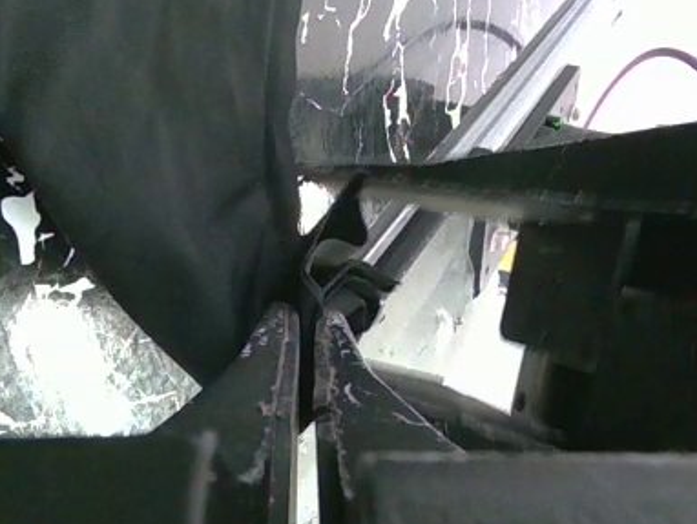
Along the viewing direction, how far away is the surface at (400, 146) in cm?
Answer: 27.8 centimeters
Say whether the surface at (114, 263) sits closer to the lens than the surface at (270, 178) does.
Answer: yes
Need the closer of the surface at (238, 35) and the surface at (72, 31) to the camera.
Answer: the surface at (72, 31)
